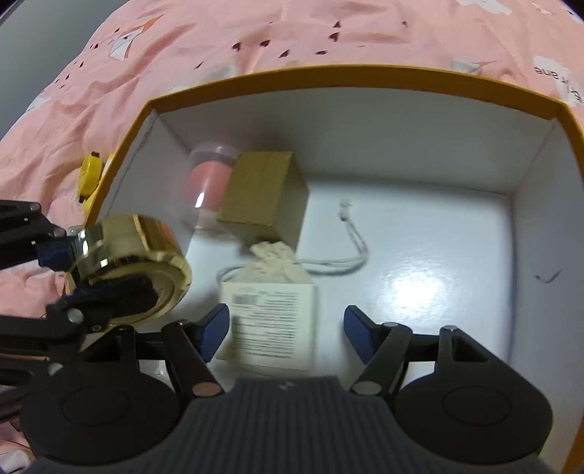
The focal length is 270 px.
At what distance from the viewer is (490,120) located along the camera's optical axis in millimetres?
119

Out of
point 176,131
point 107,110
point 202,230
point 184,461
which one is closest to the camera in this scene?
point 184,461

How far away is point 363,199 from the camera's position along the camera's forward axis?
0.698ft

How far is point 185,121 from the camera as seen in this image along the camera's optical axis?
19.2 cm

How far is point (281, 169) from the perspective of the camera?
0.18 m

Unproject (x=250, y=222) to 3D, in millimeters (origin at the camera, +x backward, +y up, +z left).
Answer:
(-174, 15, 23)

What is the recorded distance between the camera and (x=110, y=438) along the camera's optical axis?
3.3 cm

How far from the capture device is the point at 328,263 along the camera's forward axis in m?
0.20

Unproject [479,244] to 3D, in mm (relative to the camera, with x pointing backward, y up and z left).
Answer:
(-173, 0, -148)

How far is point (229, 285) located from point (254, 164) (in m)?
0.09

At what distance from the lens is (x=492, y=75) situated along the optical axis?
0.19 metres

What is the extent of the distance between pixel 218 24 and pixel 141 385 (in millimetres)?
435

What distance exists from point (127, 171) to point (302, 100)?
132 mm

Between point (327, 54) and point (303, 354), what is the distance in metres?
0.26

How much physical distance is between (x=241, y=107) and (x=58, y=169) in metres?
0.29

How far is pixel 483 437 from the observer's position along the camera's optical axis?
3.4 cm

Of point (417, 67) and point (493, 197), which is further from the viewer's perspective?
point (493, 197)

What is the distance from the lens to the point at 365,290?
19.2 centimetres

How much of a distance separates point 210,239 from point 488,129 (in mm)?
238

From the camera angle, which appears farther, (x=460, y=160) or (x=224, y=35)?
(x=224, y=35)

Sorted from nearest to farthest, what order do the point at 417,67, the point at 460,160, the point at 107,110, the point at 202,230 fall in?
the point at 417,67
the point at 460,160
the point at 202,230
the point at 107,110

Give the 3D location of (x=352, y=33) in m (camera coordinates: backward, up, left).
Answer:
(-0.225, 0.230, -0.072)
